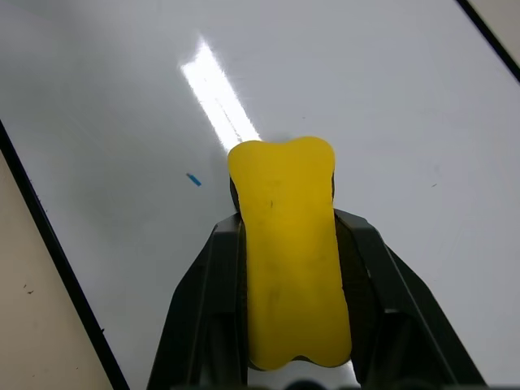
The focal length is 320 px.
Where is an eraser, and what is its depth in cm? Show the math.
Position in the image: (288, 253)
Edge pixels: (279, 143), (298, 356)
Size in pixels = sqrt((298 - 279)**2 + (356 - 143)**2) = 214 px
Actual size ~ 5.8 cm
Distance from the camera = focal length * actual size / size in pixels = 320 * 5.8 / 214 = 8.7 cm
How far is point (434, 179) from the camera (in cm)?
13.5
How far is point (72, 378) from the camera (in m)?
0.103
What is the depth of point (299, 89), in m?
0.136
